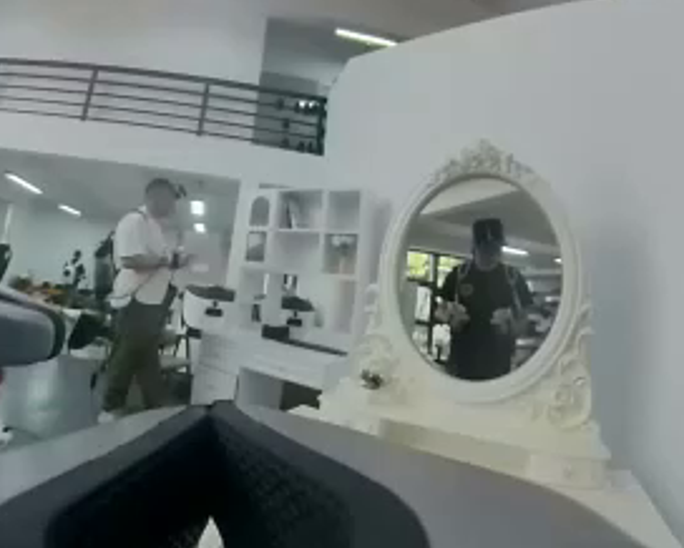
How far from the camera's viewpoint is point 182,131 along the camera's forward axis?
390.3 cm

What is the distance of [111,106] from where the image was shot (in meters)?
3.605

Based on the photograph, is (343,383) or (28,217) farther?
(28,217)

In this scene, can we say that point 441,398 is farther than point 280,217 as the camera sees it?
No

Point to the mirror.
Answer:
[481, 277]

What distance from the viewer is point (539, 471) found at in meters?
0.940

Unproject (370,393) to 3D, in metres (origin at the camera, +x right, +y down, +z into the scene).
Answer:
(0.092, 0.353, 1.164)

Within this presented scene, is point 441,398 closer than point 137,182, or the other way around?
point 441,398

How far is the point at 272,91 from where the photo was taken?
4.209m

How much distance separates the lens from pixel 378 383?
118.3 centimetres

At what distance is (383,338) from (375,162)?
2.006 metres

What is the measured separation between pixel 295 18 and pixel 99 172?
3.287 meters

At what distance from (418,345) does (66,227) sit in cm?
610.2

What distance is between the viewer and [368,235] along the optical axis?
2.664 meters

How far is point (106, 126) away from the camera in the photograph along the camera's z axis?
11.807 ft

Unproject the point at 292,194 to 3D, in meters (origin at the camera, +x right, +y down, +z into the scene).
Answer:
(-0.367, -0.612, 2.925)

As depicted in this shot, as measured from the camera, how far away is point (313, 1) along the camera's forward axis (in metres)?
4.378

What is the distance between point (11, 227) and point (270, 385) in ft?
17.779
